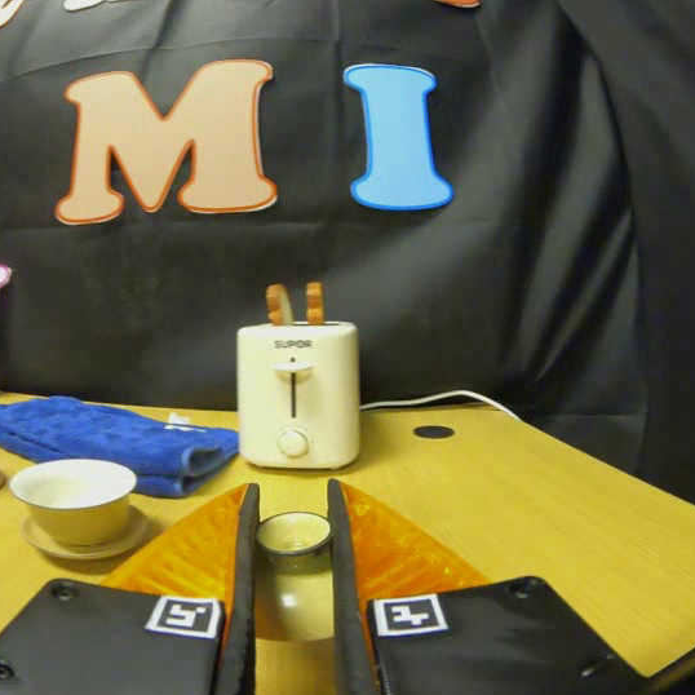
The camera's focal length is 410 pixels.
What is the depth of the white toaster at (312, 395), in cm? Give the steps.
Real size ≈ 12.8 cm
Edge pixels: (237, 395), (358, 395)
Size in pixels = 358 − 237 = 121 px
Distance from the camera = focal length × real size ÷ size in pixels = 410 × 12.8 ÷ 121 = 43.4 cm
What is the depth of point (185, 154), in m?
0.64
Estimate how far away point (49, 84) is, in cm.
62.2
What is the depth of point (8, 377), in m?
0.68
